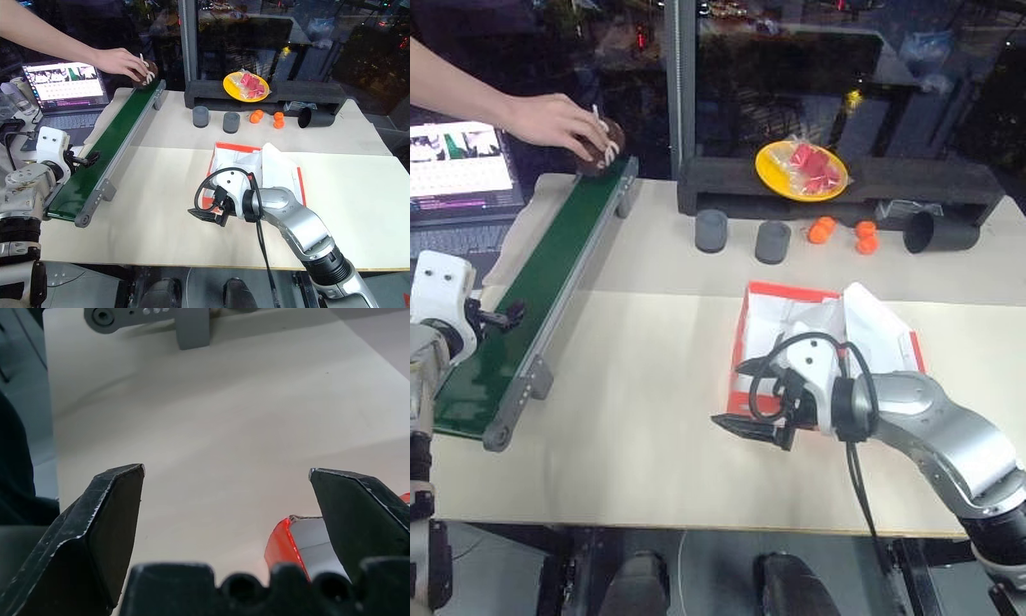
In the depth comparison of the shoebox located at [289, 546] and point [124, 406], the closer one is the shoebox located at [289, 546].
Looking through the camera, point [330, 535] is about 92 mm away.
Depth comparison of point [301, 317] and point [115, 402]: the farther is point [301, 317].
